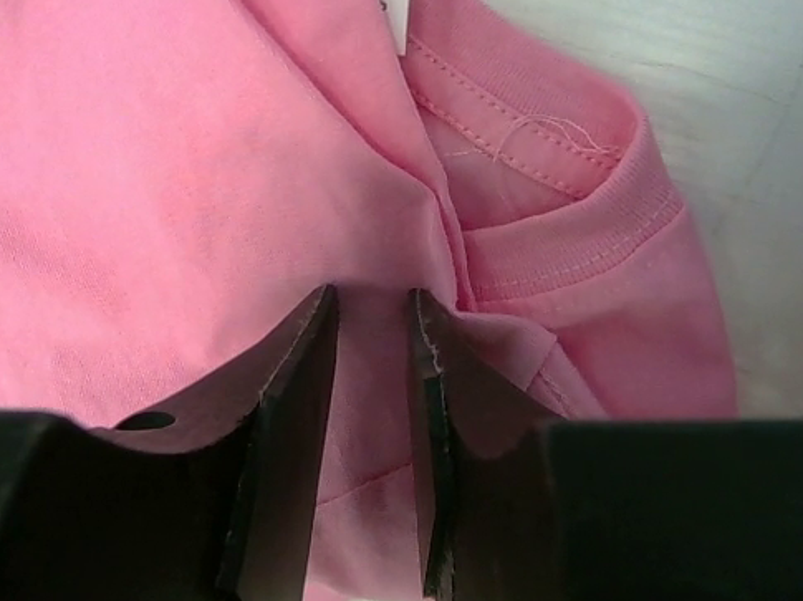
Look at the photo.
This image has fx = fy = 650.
The pink cloth near 149,118, left or right of the fingertips, and how much?
[1] 50 mm to the left
[2] 50 mm to the right
[1]
Approach-axis distance from fingertips to the pink cloth near 149,118, please.
[1] 55 mm
[2] 30 mm
[2]
